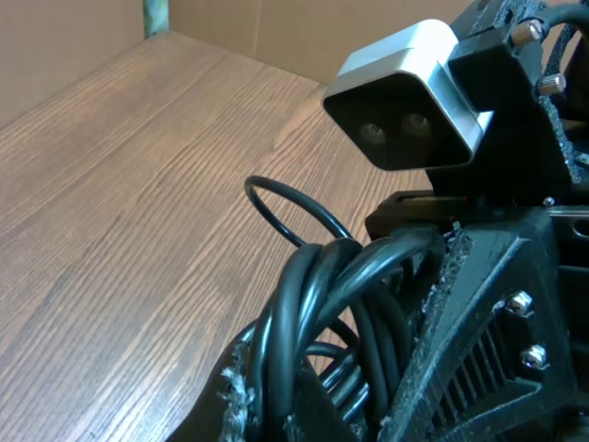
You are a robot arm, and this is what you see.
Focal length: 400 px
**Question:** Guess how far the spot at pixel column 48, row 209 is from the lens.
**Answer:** 50.3 cm

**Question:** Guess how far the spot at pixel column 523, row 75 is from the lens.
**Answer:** 10.9 cm

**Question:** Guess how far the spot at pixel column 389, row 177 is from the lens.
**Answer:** 67.8 cm

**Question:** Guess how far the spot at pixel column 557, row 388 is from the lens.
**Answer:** 13.3 cm

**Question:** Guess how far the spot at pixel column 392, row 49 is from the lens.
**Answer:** 12.2 cm

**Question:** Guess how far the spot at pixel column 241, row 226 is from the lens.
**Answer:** 54.7 cm

